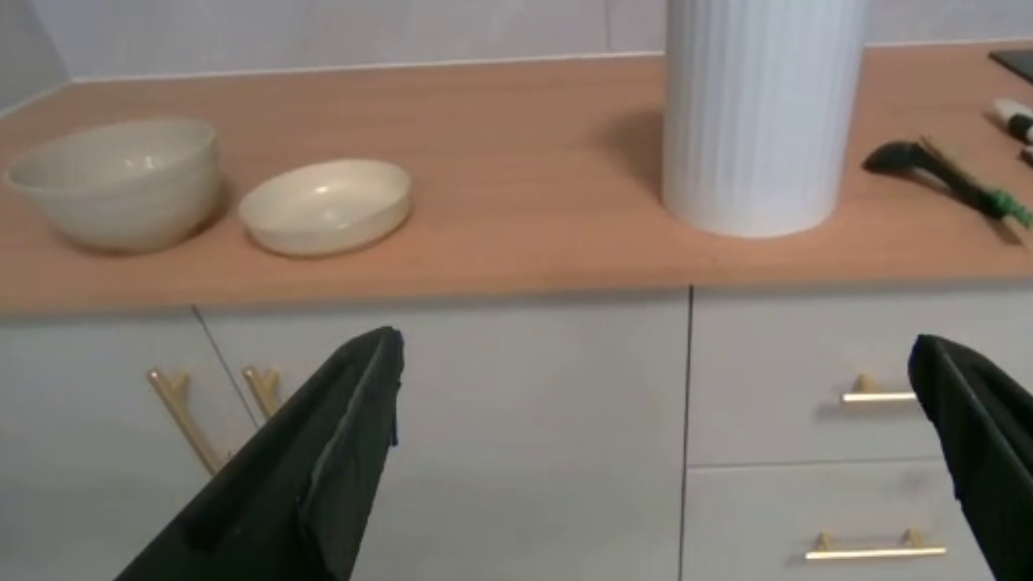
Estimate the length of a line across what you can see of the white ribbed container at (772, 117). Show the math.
Physical size ≈ 11.6 cm
Endpoints: (666, 114), (849, 120)
Size in the image = √((849 - 666)² + (120 - 114)²) = 183 px
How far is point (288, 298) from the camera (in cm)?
43.3
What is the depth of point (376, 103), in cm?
71.9
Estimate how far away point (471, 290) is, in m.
0.428
